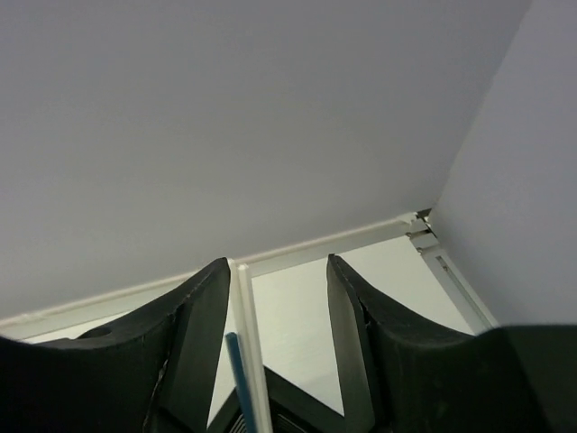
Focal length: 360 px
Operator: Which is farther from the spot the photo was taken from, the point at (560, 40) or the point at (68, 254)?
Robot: the point at (68, 254)
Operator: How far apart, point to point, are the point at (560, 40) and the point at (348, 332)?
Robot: 35.0 cm
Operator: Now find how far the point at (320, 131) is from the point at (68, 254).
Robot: 30.5 cm
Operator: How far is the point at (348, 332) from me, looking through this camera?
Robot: 9.5 cm
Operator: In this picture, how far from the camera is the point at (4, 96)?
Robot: 25.1 cm
